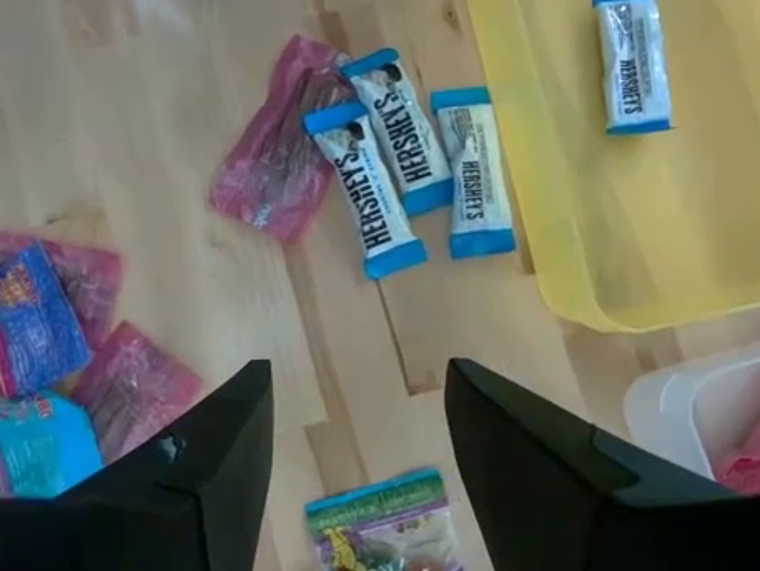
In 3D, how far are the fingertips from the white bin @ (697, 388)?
approximately 25 centimeters
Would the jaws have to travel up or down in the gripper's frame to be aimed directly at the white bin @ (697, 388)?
down
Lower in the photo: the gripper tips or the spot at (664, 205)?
the gripper tips
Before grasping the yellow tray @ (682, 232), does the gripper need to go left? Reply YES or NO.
NO
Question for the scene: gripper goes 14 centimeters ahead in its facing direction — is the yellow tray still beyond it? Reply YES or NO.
YES
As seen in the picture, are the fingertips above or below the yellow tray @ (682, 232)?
below
